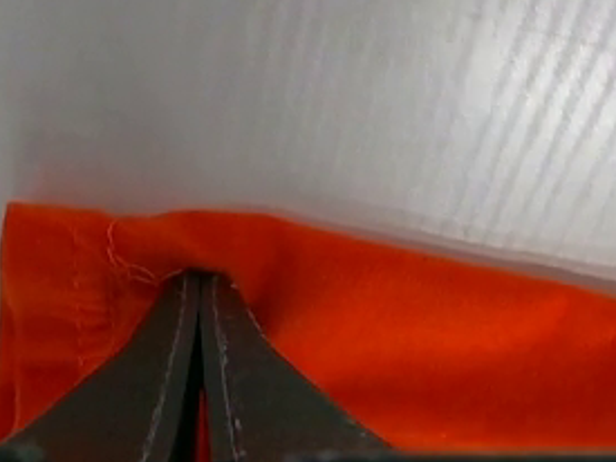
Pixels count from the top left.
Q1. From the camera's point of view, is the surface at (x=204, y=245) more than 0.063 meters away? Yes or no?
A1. Yes

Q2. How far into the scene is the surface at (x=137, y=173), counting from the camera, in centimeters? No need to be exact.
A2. 14 centimeters

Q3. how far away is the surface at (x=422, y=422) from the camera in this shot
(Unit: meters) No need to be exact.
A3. 0.16 meters

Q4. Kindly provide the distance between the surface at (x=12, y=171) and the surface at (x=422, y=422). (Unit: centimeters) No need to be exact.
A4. 8 centimeters

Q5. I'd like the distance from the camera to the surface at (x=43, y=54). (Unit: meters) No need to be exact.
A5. 0.14 meters

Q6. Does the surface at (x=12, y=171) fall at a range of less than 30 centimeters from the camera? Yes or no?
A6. Yes

